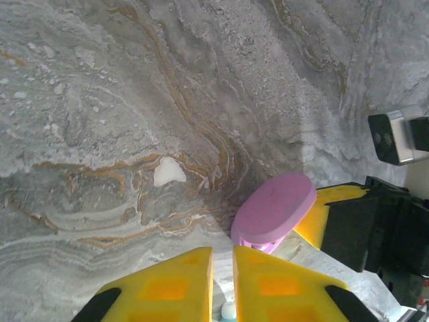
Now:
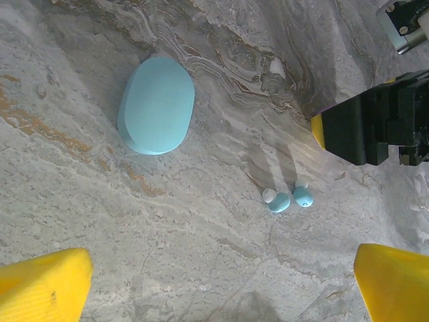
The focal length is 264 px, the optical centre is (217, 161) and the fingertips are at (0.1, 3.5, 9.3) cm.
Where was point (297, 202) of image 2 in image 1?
out of view
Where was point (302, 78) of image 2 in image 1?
[219, 162]
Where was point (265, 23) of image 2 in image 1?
[132, 111]
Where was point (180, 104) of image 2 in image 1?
out of view
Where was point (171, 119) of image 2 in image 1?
out of view
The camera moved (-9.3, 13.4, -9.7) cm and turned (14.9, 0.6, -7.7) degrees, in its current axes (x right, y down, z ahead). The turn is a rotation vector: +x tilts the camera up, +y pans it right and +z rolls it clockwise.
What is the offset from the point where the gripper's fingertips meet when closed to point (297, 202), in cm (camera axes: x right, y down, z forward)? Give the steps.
Same point in image 1: out of view, so can't triangulate
Depth by eye ≈ 25.1 cm
Right of the camera = (x - centre x) · depth / focal length = (297 - 217) · 25.1 / 264 = 7.6 cm
Down from the camera = (y - centre y) · depth / focal length = (202 - 161) · 25.1 / 264 = 3.9 cm
From the fingertips = (right, down, depth) - fingertips = (7.6, 3.9, 25.1) - (0.1, 3.5, 9.3) = (7.5, 0.4, 15.8) cm
If I closed now, would that point be between the fingertips? no
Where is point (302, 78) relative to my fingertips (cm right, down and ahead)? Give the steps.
Same point in image 1: (219, 162)
Lens distortion: small
Corrected for the turn = (219, 162) rotated by (-14.9, -0.6, 7.7) degrees = (211, 232)
Disparity in y = 232 - 78 = 154 px
Pixels from centre = 232 - 161 = 71 px
Depth = (focal length · move down - pixels from centre · move ahead) / disparity = (264 · 13.4 - 71 · (-9.7)) / 154 = (3537.6 - (-688.7)) / 154 = 4226.3 / 154 = 27.4 cm
Right of the camera = (x - centre x) · depth / focal length = (302 - 217) · 27.4 / 264 = 8.8 cm
Down from the camera = (y - centre y) · depth / focal length = (78 - 161) · 27.4 / 264 = -8.6 cm
From the fingertips = (right, down, depth) - fingertips = (8.8, -8.6, 27.4) - (0.1, 3.5, 9.3) = (8.7, -12.1, 18.1) cm
If I closed now, would that point be between the fingertips? no
